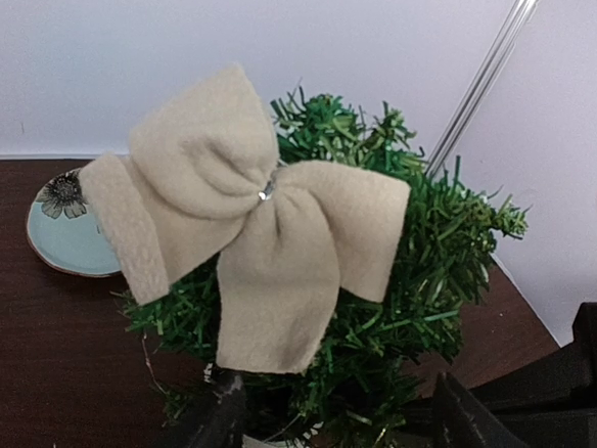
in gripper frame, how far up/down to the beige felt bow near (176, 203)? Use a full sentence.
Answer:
In gripper coordinates, the vertical correction needed to align with the beige felt bow near (176, 203) is 5.3 cm up.
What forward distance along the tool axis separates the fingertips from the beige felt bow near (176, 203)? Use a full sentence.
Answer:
Counting only the direction the gripper points, the beige felt bow near (176, 203) is ahead of the jaw tips by 1.9 cm.
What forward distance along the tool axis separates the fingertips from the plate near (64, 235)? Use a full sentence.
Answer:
Counting only the direction the gripper points, the plate near (64, 235) is ahead of the jaw tips by 21.6 cm.
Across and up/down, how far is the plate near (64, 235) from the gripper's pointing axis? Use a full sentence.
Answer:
To line the gripper up with the plate near (64, 235) in its own frame, it should move 32.5 cm to the left and 7.0 cm down.
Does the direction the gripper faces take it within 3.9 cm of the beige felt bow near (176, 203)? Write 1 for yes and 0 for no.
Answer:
0
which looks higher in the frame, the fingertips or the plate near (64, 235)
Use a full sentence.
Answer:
The plate near (64, 235) is higher in the frame.
